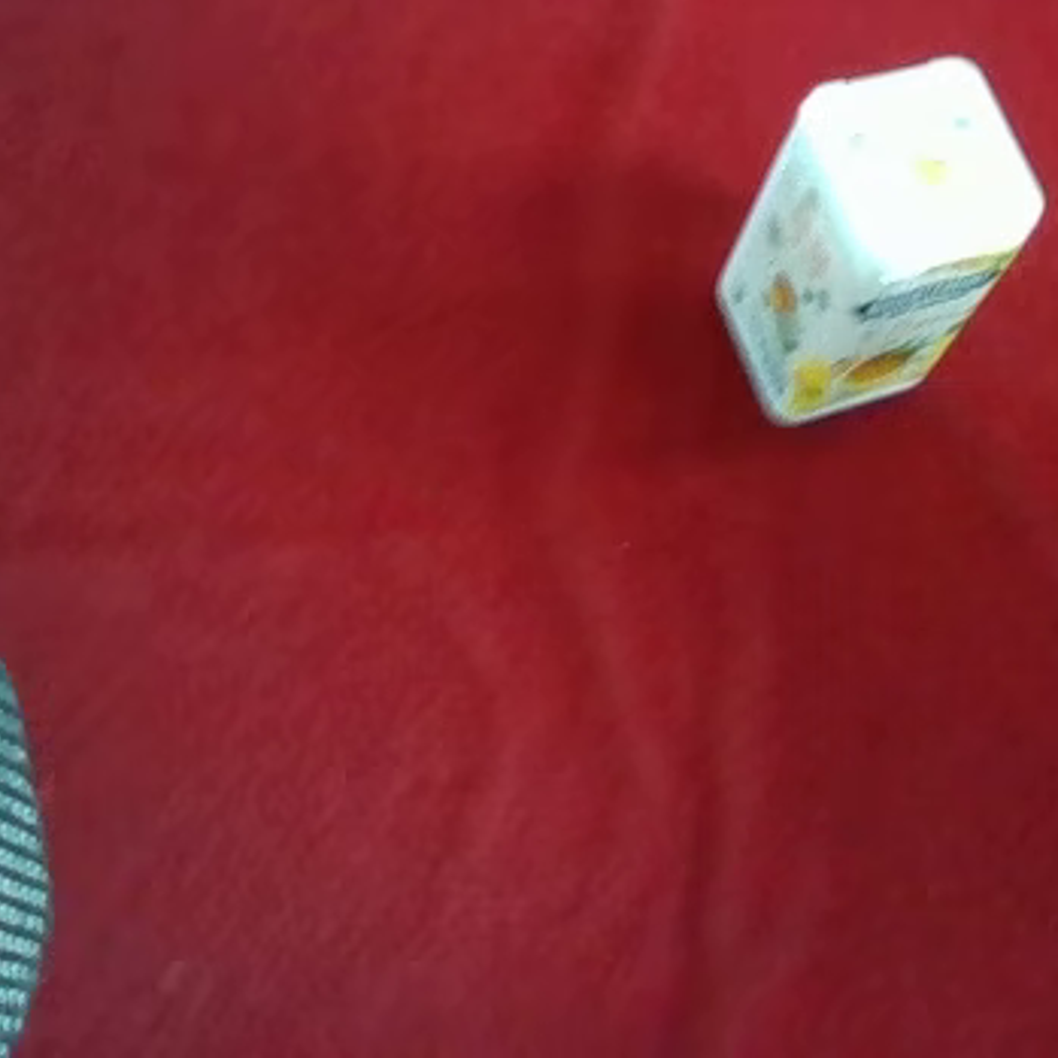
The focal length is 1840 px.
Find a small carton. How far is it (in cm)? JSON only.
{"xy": [898, 201], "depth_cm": 37.4}
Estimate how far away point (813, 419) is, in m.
0.433
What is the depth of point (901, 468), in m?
0.435
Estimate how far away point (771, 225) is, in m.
0.402
